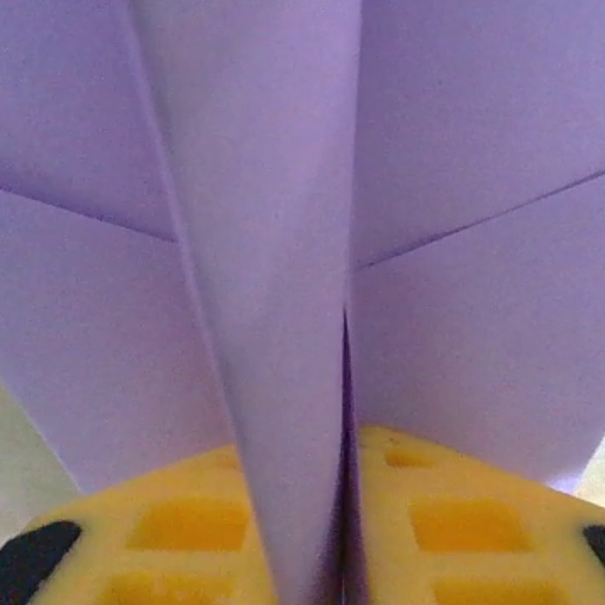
What's the along-axis gap between the gripper tips and the paper at pixel (510, 56)? Reply in plain English.
For the fingertips to be even with the paper at pixel (510, 56), the arm must advance 1.0 cm.
quick check: the paper at pixel (510, 56) left or right of the tool tip
Reply in plain English.
With the gripper as reference, the paper at pixel (510, 56) sits to the right.
As the gripper's camera sees it, which way, up or down, to aim at the paper at pixel (510, 56)? Reply in plain English.
Judging by the wrist camera, the tool tip reaches alignment with the paper at pixel (510, 56) by moving up.
